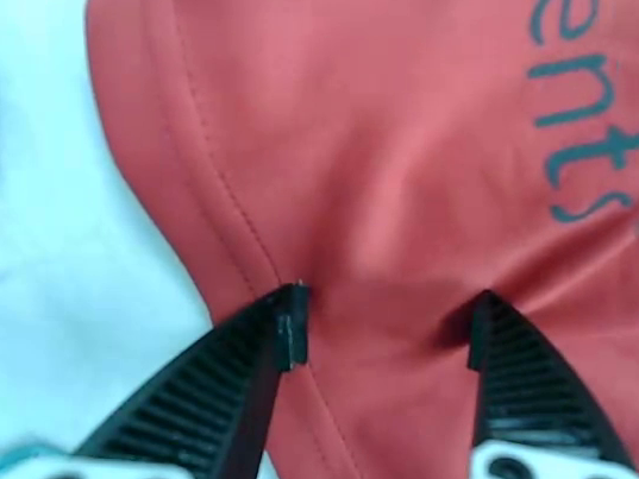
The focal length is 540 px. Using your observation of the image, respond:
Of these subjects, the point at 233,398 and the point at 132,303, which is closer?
the point at 233,398

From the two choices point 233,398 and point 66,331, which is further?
point 66,331

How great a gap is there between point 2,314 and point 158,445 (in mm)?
66

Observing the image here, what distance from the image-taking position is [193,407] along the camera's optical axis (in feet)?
0.289

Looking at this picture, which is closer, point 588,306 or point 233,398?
point 233,398

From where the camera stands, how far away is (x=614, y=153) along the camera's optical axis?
10.7 cm

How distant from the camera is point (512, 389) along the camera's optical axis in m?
0.090

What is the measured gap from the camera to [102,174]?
0.378ft

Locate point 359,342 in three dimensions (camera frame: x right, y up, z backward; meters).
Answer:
(0.010, -0.025, -0.128)

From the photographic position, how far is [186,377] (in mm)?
93

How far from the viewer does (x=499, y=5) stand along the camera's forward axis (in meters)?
0.108

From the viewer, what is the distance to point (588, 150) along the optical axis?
0.108m

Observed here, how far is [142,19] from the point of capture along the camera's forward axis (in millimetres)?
107

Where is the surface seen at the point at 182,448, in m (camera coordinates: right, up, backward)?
(-0.021, -0.032, -0.083)

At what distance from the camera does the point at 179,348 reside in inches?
5.01

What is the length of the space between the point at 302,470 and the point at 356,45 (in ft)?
0.339

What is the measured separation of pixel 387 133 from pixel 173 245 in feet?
0.174

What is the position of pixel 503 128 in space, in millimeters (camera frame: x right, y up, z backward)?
(41, 25, -118)

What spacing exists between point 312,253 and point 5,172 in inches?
2.67

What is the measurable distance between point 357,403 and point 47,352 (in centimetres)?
7.5
